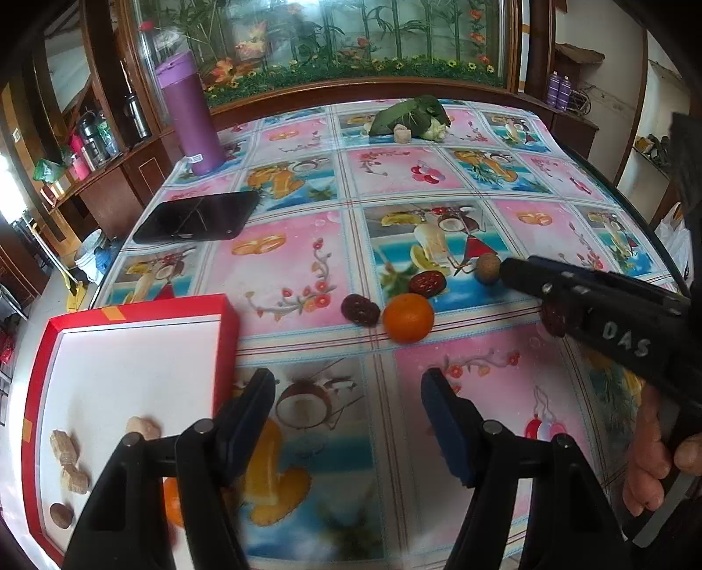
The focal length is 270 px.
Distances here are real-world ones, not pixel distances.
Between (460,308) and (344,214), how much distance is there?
0.451ft

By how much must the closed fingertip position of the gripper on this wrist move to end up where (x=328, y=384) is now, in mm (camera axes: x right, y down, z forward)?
(-11, 14, 25)

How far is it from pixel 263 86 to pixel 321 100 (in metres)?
0.28

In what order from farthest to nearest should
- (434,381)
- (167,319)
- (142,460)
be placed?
(167,319) → (434,381) → (142,460)

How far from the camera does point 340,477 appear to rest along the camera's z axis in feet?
0.40

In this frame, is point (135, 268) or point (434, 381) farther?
point (135, 268)

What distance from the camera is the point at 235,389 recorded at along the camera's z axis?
0.16m

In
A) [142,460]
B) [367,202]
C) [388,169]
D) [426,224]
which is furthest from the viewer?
[388,169]

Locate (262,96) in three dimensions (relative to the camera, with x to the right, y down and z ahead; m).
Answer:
(-0.363, -0.886, 0.868)

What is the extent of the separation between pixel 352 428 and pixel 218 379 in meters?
0.08

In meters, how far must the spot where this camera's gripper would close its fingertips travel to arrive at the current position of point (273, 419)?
0.06

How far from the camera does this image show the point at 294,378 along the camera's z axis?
0.525 feet

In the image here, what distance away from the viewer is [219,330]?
0.15 m

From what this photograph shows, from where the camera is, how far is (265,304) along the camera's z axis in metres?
0.20

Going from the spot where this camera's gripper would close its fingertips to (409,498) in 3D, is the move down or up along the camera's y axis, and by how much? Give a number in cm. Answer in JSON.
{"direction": "down", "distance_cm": 6.9}

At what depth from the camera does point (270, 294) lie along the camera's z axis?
0.20m

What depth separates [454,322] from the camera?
6.78 inches

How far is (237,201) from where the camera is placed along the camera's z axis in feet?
0.88

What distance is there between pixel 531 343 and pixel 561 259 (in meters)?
0.11

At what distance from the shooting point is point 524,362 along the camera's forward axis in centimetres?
14.8

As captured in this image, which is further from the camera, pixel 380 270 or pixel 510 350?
pixel 380 270

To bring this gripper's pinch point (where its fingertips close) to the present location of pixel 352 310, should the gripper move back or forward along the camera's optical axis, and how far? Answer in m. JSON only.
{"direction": "forward", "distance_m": 0.041}

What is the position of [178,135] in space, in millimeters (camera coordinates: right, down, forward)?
(-265, -262, 302)

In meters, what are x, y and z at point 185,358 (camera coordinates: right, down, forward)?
(-0.115, 0.040, 0.166)

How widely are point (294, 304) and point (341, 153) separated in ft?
0.83

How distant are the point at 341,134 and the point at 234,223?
0.861 feet

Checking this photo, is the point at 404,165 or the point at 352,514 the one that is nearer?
the point at 352,514
